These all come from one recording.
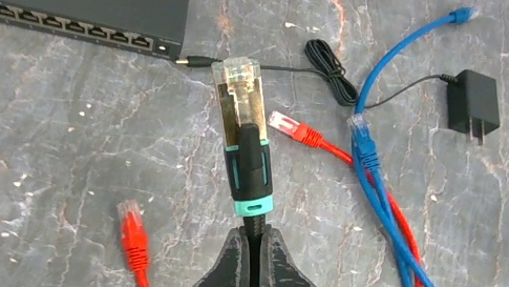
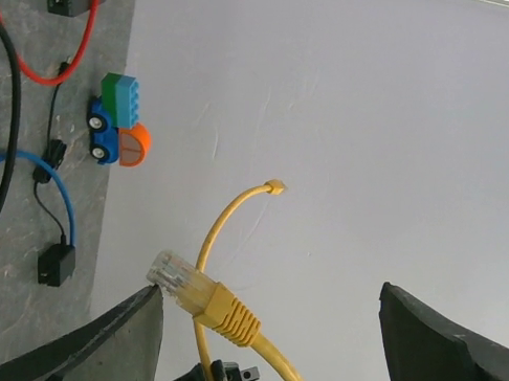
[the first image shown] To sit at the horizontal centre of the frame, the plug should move left.
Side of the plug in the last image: left.
